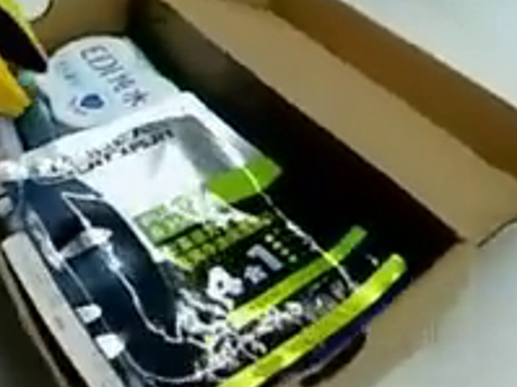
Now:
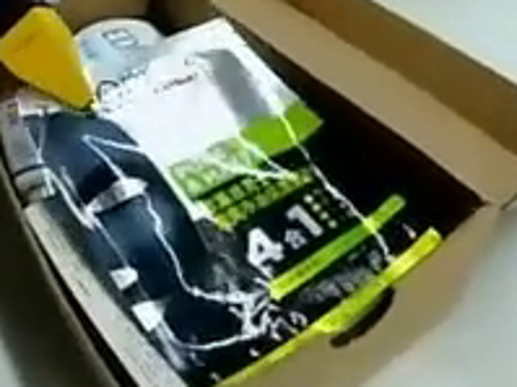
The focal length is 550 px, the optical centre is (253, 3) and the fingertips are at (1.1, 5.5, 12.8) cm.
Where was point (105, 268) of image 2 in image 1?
[72, 304]
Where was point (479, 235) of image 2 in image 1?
[457, 270]
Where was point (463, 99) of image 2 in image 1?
[448, 114]
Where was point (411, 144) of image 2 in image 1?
[385, 174]
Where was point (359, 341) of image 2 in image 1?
[329, 382]
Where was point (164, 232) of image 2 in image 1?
[127, 274]
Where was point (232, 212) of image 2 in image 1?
[193, 254]
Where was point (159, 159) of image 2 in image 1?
[125, 210]
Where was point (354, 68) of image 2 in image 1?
[336, 86]
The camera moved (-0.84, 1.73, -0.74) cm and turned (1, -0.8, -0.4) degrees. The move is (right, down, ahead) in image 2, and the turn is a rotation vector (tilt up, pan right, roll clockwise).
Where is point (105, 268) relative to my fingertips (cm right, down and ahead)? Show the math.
Match in image 1: (72, 304)
Lens distortion: too large to triangulate
Depth by eye: about 18.6 cm
Right of the camera: about -5.6 cm
Down from the camera: about 10.1 cm
Offset = (right, down, depth) - fingertips = (-5.6, 10.1, 18.6) - (1.1, 5.5, 12.8) = (-6.7, 4.6, 5.8) cm
Would closing now pinch that exact spot? no
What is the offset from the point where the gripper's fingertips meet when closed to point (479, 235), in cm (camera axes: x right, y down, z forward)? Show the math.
Match in image 1: (457, 270)
Lens distortion: too large to triangulate
Depth by eye: about 18.6 cm
Right of the camera: about 8.7 cm
Down from the camera: about 8.9 cm
Offset = (right, down, depth) - fingertips = (8.7, 8.9, 18.6) - (1.1, 5.5, 12.8) = (7.6, 3.4, 5.8) cm
Would closing now pinch that exact spot? no
